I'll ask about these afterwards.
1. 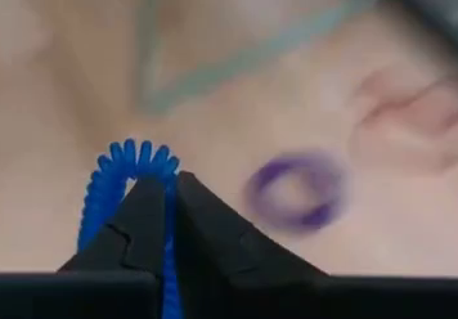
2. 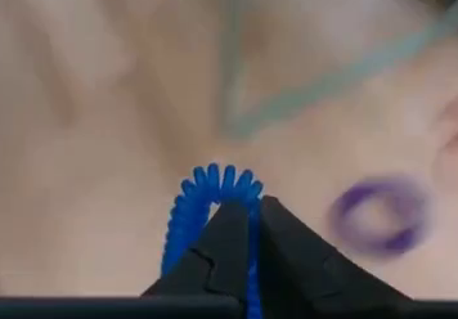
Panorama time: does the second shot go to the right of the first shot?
No.

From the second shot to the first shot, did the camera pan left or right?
Right.

